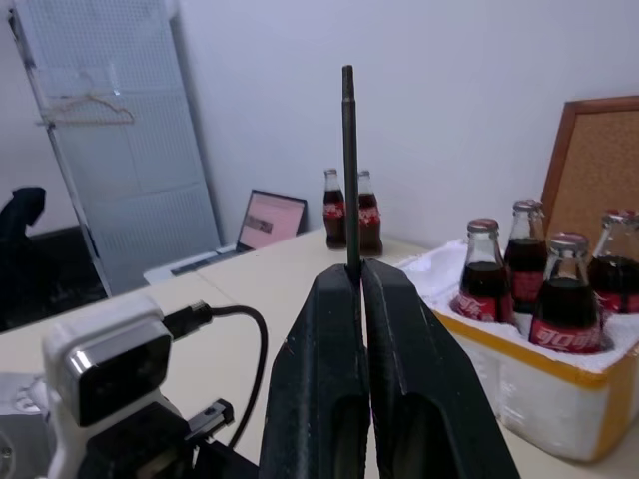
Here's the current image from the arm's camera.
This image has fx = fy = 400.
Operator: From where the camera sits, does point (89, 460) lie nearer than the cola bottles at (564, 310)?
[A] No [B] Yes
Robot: B
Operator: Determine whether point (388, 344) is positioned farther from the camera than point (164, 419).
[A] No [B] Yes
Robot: A
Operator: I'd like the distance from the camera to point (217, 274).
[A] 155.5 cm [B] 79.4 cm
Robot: B
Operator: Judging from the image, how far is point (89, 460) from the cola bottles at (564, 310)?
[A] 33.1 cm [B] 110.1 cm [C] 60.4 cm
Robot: A
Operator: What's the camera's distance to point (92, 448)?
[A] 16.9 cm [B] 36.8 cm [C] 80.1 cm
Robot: A
